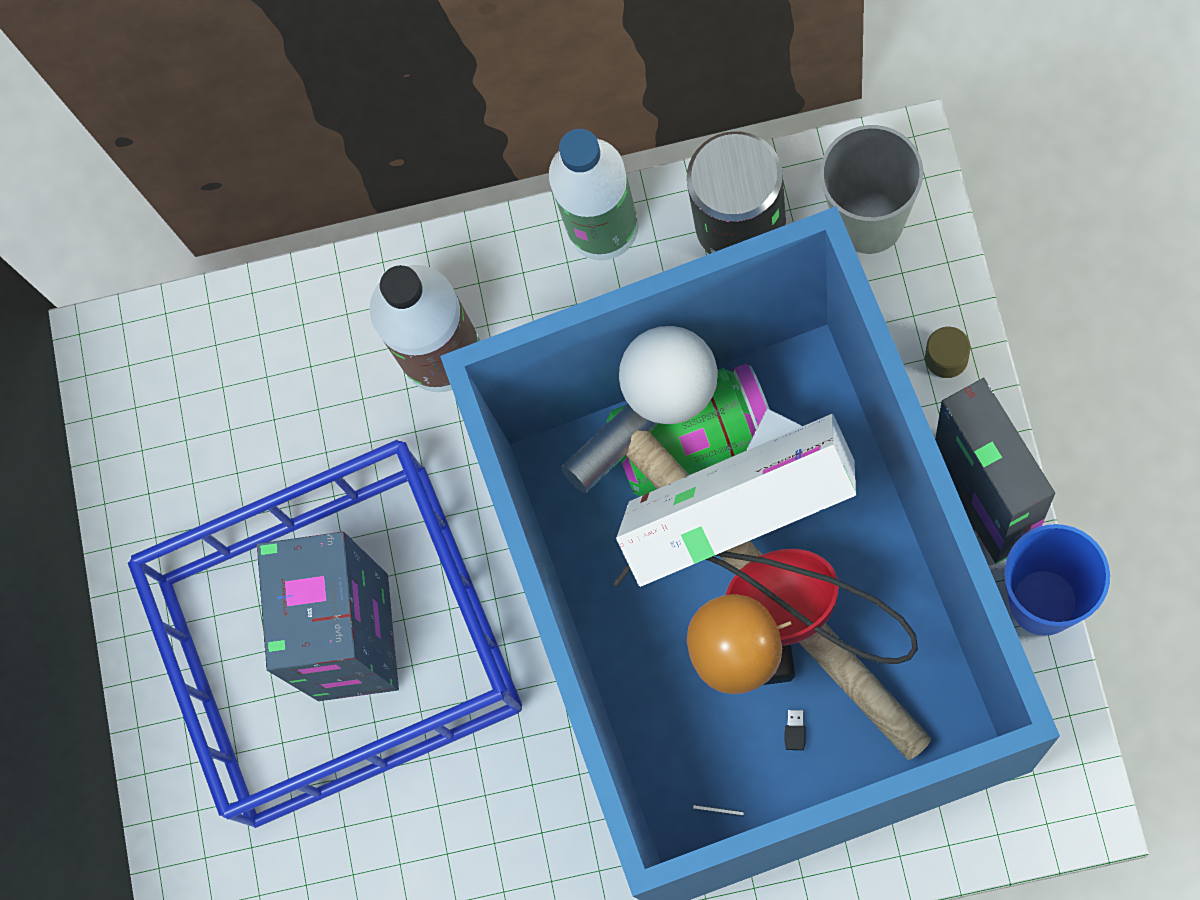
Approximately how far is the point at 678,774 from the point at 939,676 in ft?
0.700

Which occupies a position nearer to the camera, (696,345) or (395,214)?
(696,345)

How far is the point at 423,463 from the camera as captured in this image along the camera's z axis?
1.734 meters

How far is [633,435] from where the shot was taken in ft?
5.216

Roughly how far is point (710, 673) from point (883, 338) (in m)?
0.262

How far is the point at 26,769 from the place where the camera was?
1499 mm

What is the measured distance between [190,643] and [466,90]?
77.2 cm

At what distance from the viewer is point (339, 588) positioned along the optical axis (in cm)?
154.9

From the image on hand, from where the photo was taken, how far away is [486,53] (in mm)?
2167

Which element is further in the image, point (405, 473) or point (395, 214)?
point (395, 214)

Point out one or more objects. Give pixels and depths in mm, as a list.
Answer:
- bottle [593,196]: 1640 mm

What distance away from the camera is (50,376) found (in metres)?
1.767

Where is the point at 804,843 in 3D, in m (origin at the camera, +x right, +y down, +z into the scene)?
(0.143, 0.275, 1.501)

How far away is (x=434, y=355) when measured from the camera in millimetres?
1658

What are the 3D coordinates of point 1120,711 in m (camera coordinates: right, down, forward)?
(0.548, 0.275, 2.262)

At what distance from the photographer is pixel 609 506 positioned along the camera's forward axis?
170.5 centimetres

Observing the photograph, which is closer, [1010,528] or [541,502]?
[1010,528]

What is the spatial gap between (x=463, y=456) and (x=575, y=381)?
144 millimetres
